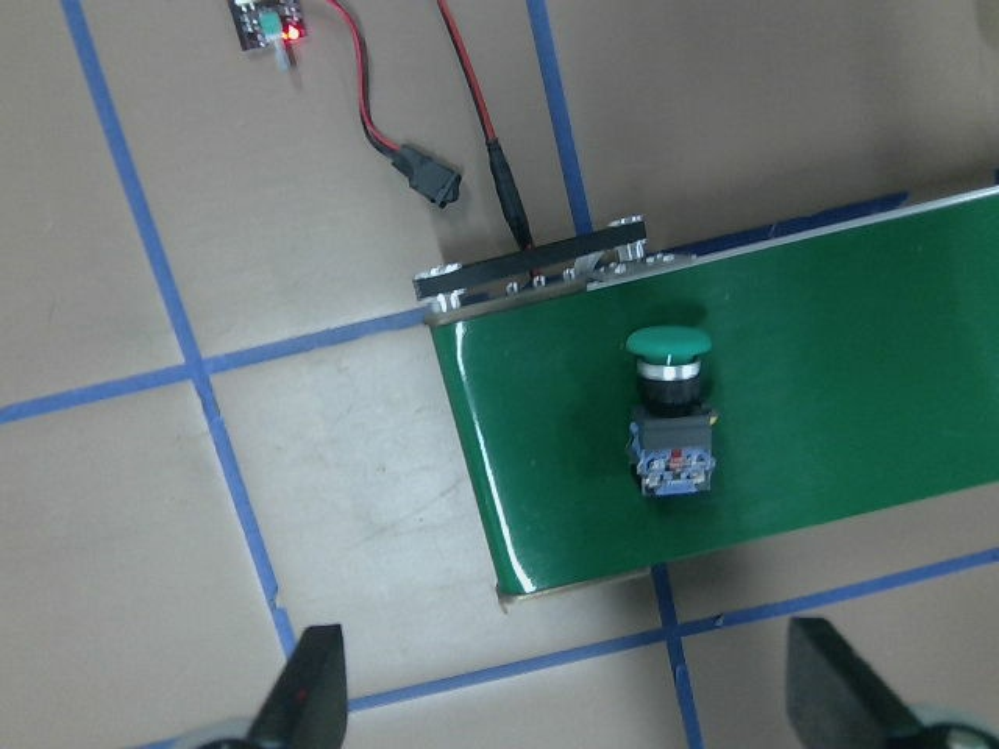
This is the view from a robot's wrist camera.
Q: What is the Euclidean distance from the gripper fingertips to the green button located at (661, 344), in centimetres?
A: 20.7
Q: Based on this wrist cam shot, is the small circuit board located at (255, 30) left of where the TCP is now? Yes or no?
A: Yes
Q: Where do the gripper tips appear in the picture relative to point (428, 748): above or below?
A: Above
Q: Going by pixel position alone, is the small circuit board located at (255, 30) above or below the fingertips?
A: Above
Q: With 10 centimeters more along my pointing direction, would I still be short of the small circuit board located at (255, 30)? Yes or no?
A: Yes
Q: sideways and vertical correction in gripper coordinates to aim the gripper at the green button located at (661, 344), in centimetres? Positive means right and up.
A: (6.1, 5.2)
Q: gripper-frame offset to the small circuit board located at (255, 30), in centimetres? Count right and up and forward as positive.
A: (-14.5, 21.4, 24.4)
